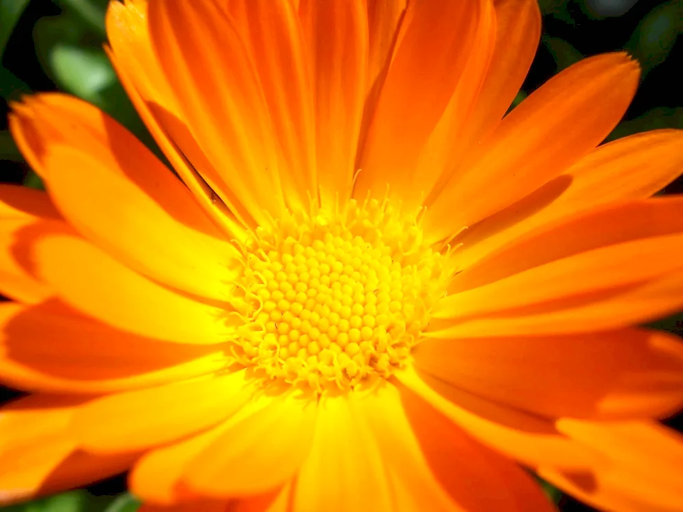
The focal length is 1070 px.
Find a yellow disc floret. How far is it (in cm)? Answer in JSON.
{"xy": [338, 296], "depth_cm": 9.1}
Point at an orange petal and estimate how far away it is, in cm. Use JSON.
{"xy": [125, 197], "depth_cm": 8.0}
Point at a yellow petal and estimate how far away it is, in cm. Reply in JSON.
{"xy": [121, 291], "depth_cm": 7.9}
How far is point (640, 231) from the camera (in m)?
0.075
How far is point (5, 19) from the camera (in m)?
0.089
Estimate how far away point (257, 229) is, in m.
0.096
